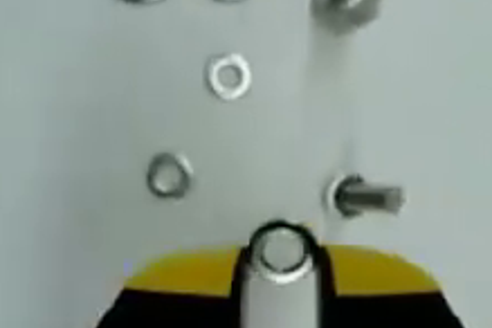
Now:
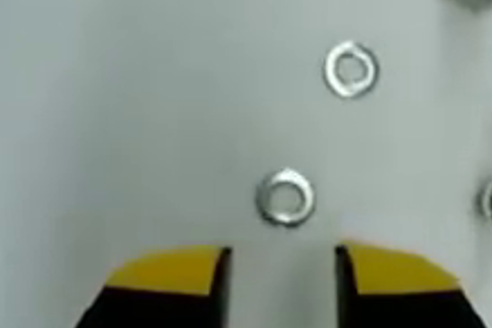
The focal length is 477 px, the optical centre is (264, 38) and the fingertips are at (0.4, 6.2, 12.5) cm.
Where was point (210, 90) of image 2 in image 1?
[117, 90]
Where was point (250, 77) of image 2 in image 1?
[149, 80]
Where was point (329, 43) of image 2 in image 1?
[214, 55]
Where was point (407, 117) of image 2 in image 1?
[273, 119]
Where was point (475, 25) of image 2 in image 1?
[338, 43]
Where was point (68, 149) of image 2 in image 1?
[8, 137]
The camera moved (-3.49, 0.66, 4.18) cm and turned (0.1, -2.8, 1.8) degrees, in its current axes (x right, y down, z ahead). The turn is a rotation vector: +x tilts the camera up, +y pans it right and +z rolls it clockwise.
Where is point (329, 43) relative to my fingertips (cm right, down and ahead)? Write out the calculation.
Same point in image 1: (214, 55)
Lens distortion: small
Corrected for the turn = (214, 55) rotated by (-0.1, 2.8, -1.8) degrees = (238, 57)
Disparity in x = 238 - 329 = -91 px
Pixels from centre = 238 - 264 = -26 px
Depth = (focal length * move right - pixels from centre * move ahead) / disparity = (477 * (-3.49) - (-26) * 4.18) / (-91) = (-1664.73 - (-108.68)) / (-91) = -1556.05 / (-91) = 17.1 cm
Right of the camera = (x - centre x) * depth / focal length = (329 - 264) * 17.1 / 477 = 2.3 cm
Down from the camera = (y - centre y) * depth / focal length = (43 - 38) * 17.1 / 477 = 0.2 cm
From the fingertips = (right, down, depth) - fingertips = (2.3, 0.2, 17.1) - (0.4, 6.2, 12.5) = (1.9, -6.0, 4.6) cm
Is that point where the fingertips would close? no
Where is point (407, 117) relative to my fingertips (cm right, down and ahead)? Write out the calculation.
Same point in image 1: (273, 119)
Lens distortion: small
Corrected for the turn = (273, 119) rotated by (-0.1, 2.8, -1.8) degrees = (299, 119)
Disparity in x = 299 - 407 = -108 px
Pixels from centre = 299 - 264 = 35 px
Depth = (focal length * move right - pixels from centre * move ahead) / disparity = (477 * (-3.49) - 35 * 4.18) / (-108) = (-1664.73 - 146.3) / (-108) = -1811.03 / (-108) = 16.8 cm
Right of the camera ~ 5.3 cm
Down from the camera ~ 2.9 cm
From the fingertips = (right, down, depth) - fingertips = (5.3, 2.9, 16.8) - (0.4, 6.2, 12.5) = (4.9, -3.3, 4.3) cm
Is that point where the fingertips would close? no
